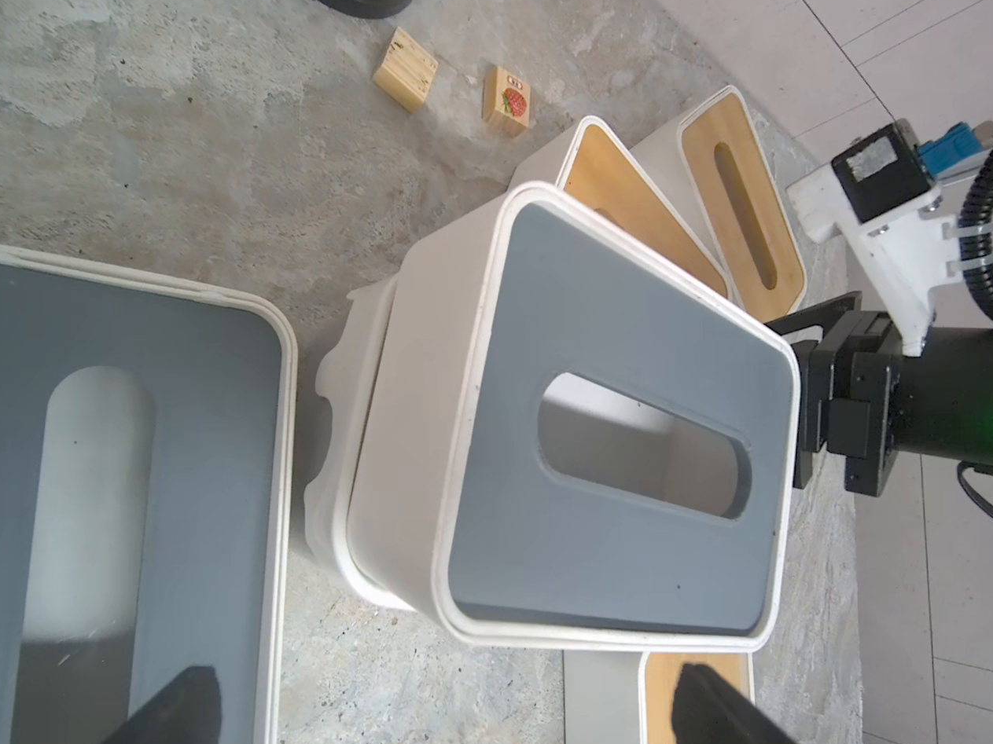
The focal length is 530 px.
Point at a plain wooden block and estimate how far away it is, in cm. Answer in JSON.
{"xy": [407, 69], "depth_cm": 29.8}
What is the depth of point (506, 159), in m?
0.35
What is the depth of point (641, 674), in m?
0.29
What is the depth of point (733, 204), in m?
0.41
